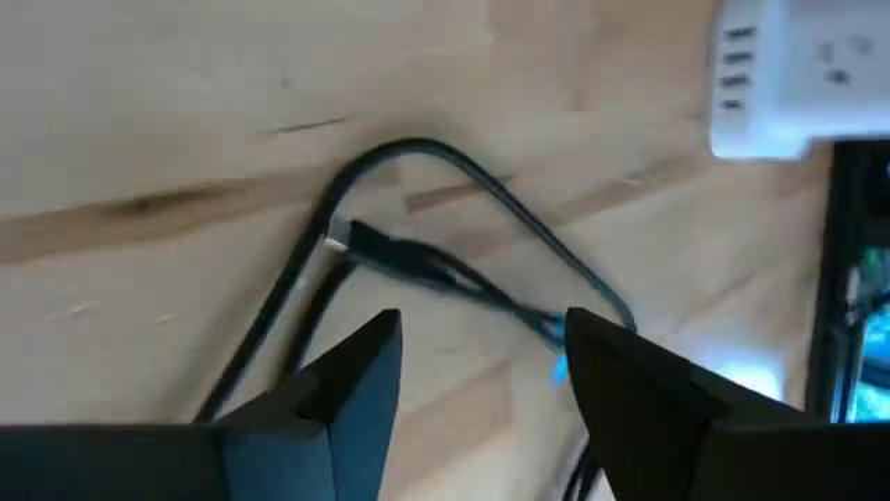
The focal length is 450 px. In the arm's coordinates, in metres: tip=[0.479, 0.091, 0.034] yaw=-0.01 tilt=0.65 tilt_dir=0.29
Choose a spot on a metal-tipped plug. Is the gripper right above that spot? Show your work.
Metal-tipped plug: pixel (365, 242)
Where the gripper would land: (402, 291)
Offset right in the image ≈ -0.012 m
Offset up in the image ≈ 0.017 m
Image right, in the arm's axes = (cos(yaw), sin(yaw)) = (cos(-0.01), sin(-0.01)) = (1.000, -0.010)
Image up, in the arm's axes = (-sin(yaw), cos(yaw)) = (0.010, 1.000)
Move = offset right · image right + offset up · image up = -0.012 · (1.000, -0.010) + 0.017 · (0.010, 1.000) = (-0.012, 0.017) m
Goal = tip + move = (0.479, 0.091) + (-0.012, 0.017) = (0.467, 0.108) m
Distance to move = √((-0.012)² + 0.017²) = 0.021 m
Lined up (within 0.02 m)? 0.021 ≥ 0.02, so no
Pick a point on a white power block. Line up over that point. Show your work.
White power block: pixel (798, 77)
Where the gripper would land: (402, 291)
Offset right in the image ≈ 0.194 m
Offset up in the image ≈ 0.081 m
Image right, in the arm's axes = (cos(yaw), sin(yaw)) = (cos(-0.01), sin(-0.01)) = (1.000, -0.010)
Image up, in the arm's axes = (-sin(yaw), cos(yaw)) = (0.010, 1.000)
Move = offset right · image right + offset up · image up = 0.194 · (1.000, -0.010) + 0.081 · (0.010, 1.000) = (0.195, 0.079) m
Goal = tip + move = (0.479, 0.091) + (0.195, 0.079) = (0.674, 0.170) m
Distance to move = √(0.195² + 0.079²) = 0.210 m
Lined up to begin with (within 0.02 m)? 0.210 ≥ 0.02, so no
